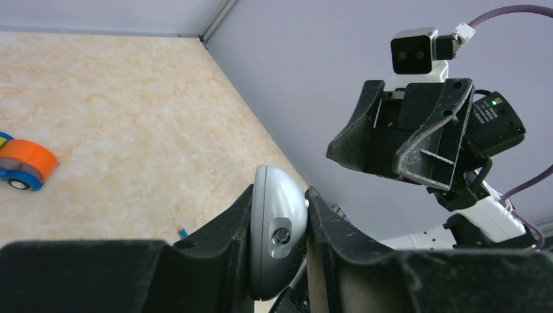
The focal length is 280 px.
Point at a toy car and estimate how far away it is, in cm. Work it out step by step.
Location: (27, 160)
Edge pixels: (15, 188), (31, 142)
Apparent size = sqrt((31 - 15)^2 + (188 - 142)^2) = 49 px
Physical size: about 6.8 cm
Distance from the camera = focal length * physical size / apparent size = 280 * 6.8 / 49 = 38.9 cm
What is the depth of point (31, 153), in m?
0.37
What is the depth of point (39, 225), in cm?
38.6
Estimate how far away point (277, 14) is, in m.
0.83
